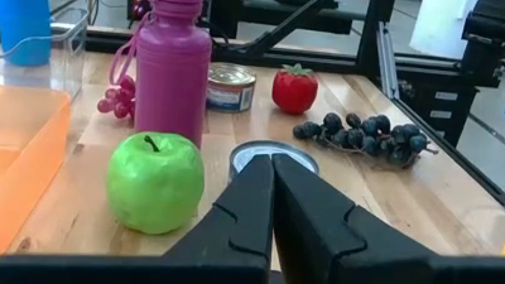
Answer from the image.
Which has less clearance from the photo's bottom edge, the glossy green apple or the purple bottle located at (x=173, y=44)?
Answer: the glossy green apple
If the glossy green apple were pushed to the right in the image, would it end up nearer the photo's centre?
Answer: yes
If a curtain were drawn across the photo starting from the left edge, would the glossy green apple be hidden before the centre is?
Answer: yes
Which side of the photo, bottom or top, should a crop start from so that the purple bottle located at (x=173, y=44) disappears before the glossy green apple?
Answer: top
